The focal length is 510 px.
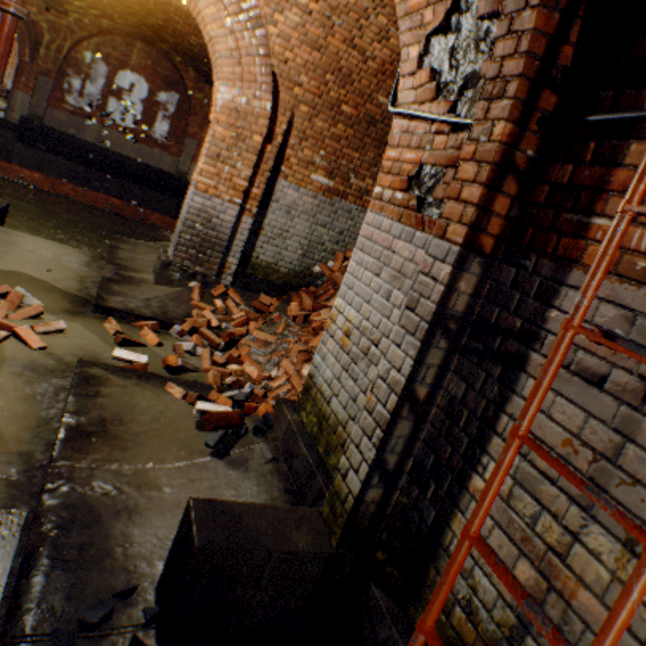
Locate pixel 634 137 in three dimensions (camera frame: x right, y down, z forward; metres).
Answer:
(1.10, -0.65, 1.67)

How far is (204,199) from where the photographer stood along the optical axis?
7.57 metres

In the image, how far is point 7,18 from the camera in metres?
6.86

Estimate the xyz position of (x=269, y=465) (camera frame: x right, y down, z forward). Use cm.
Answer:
(-34, 96, 350)

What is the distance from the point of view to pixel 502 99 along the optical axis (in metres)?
2.06

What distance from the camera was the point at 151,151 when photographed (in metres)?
20.8

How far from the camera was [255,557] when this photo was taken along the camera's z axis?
2.31m

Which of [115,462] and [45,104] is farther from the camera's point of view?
[45,104]

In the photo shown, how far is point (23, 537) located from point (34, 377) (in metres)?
1.89

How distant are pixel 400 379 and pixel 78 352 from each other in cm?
394

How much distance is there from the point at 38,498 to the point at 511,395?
2811 millimetres

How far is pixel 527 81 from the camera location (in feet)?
6.46

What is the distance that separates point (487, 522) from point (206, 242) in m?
6.44

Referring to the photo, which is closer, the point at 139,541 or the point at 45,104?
the point at 139,541

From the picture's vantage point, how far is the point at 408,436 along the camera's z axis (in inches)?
94.4

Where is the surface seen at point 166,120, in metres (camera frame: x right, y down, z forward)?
(-5.94, -7.89, 20.60)

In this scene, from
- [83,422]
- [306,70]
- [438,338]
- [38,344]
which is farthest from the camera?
[306,70]

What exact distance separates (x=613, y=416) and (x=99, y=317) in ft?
19.4

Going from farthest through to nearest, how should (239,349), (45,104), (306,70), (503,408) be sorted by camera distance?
(45,104) > (306,70) > (239,349) > (503,408)

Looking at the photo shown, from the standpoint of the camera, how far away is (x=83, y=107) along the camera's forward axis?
19.7 metres

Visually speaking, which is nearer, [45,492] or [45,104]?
[45,492]

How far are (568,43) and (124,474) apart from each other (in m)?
3.41

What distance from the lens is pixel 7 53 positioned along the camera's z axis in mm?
7040
